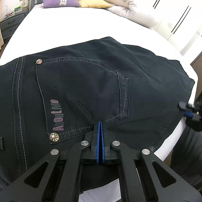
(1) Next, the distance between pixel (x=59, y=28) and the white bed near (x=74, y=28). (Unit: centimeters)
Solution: 6.7
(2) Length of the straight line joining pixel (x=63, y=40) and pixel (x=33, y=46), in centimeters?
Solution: 9.6
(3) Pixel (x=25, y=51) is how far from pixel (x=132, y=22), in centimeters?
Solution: 102.8
